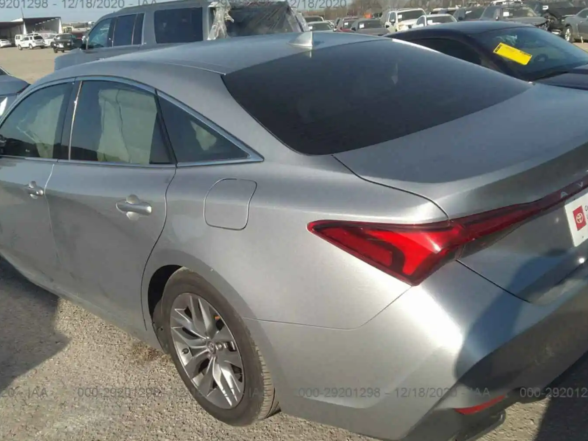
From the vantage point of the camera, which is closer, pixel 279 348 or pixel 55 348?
pixel 279 348

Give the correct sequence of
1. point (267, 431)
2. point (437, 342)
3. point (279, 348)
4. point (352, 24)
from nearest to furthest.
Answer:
1. point (437, 342)
2. point (279, 348)
3. point (267, 431)
4. point (352, 24)

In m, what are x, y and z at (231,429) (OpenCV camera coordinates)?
(-0.28, 0.94, 2.89)

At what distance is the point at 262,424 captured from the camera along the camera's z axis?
9.56ft

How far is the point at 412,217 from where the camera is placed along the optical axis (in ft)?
6.53

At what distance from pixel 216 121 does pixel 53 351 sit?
191cm

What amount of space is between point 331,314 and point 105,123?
1784mm

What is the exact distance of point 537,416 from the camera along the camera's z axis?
9.14 feet

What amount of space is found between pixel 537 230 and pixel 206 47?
201 centimetres

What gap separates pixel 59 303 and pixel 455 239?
127 inches

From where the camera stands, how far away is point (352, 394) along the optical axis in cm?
221

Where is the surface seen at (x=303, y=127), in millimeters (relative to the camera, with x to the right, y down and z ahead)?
(37, -363, 2553)

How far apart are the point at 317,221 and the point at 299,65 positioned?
3.71 feet

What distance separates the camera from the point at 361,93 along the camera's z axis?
2855 mm

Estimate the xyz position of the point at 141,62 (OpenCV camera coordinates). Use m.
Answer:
(-0.75, -0.78, 3.20)

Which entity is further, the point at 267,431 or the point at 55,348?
the point at 55,348

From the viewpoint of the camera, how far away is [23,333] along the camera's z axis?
13.1ft

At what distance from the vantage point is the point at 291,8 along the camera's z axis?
37.5 ft

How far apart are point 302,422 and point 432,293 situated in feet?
3.97

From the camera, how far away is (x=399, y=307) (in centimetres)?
201

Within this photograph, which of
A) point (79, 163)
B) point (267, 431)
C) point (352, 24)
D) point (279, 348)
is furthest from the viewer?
point (352, 24)

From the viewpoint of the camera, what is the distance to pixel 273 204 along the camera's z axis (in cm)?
229

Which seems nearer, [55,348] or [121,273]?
[121,273]
